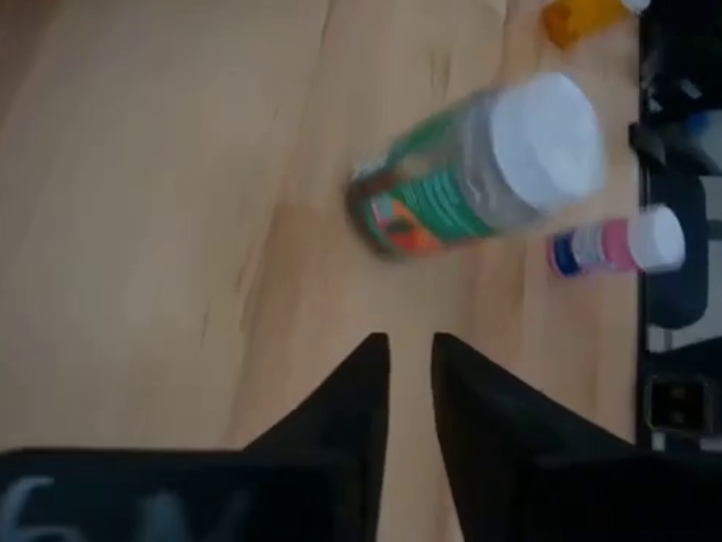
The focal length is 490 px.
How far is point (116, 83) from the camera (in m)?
0.201
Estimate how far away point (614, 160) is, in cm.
43.3
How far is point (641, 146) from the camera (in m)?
0.453
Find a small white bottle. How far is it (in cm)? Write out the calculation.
Location: (617, 246)
Edges: (611, 220), (621, 271)
Apparent span = √((621 - 611)² + (271 - 220)²) = 52 px
Real span ≈ 3.5 cm
Distance = focal length × real span / apparent span = 490 × 3.5 / 52 = 33.0 cm
